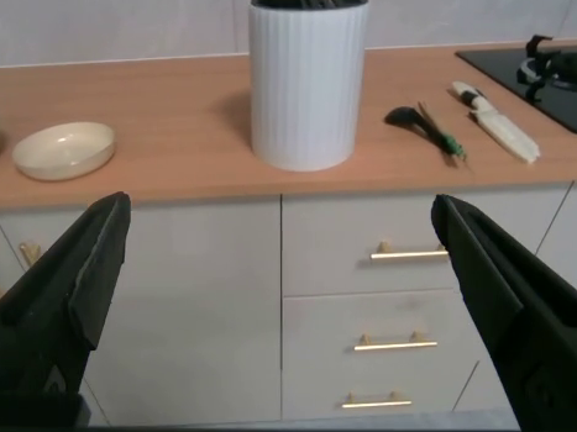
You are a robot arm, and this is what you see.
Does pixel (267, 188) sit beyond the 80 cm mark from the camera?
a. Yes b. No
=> b. No
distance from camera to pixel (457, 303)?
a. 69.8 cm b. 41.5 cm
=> a. 69.8 cm
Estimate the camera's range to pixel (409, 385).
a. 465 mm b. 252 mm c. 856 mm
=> c. 856 mm
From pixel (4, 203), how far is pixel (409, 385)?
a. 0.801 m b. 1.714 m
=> a. 0.801 m
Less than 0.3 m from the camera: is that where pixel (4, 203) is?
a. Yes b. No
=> b. No
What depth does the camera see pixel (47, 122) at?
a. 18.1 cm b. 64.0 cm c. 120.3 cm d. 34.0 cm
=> b. 64.0 cm
